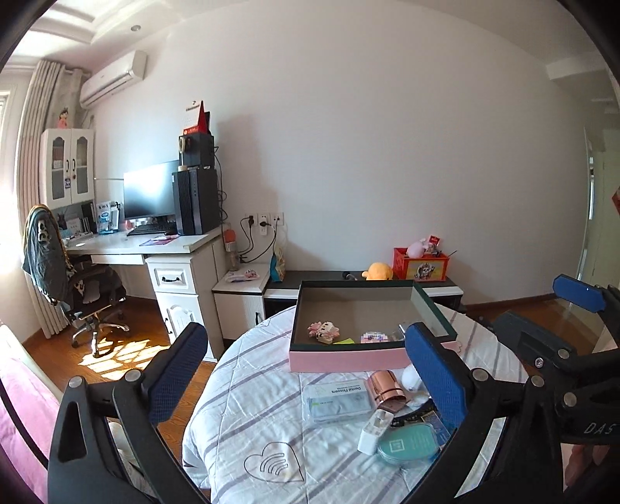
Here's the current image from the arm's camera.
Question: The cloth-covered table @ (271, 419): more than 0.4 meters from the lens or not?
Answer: nope

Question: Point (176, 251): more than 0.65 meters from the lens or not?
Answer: yep

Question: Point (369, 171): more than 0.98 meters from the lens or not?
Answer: yep

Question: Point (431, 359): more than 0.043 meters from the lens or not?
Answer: yep

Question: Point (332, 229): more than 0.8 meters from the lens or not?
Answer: yep

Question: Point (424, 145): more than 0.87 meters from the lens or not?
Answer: yep

